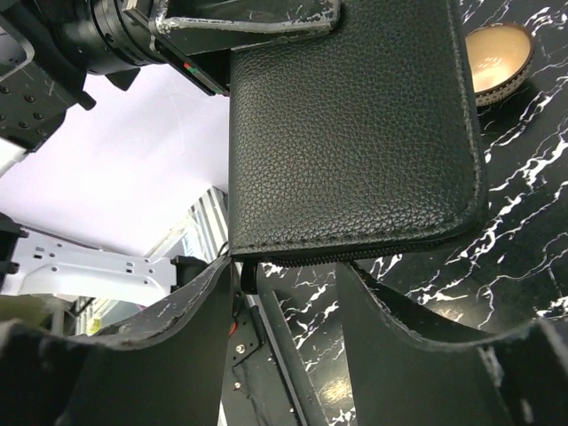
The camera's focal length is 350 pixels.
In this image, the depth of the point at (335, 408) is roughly 44.4 cm.
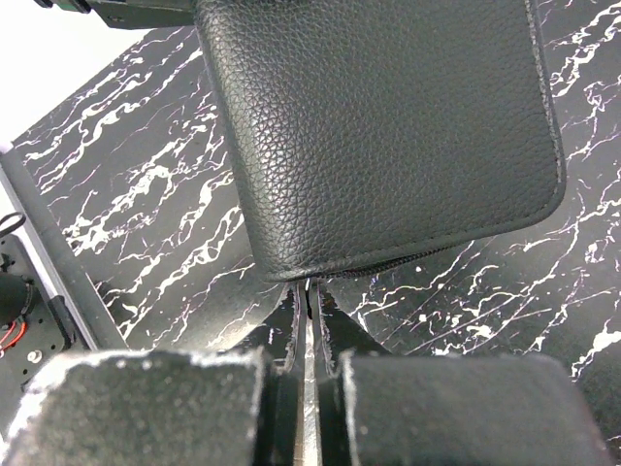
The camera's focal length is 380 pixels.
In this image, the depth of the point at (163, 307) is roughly 43.0 cm.
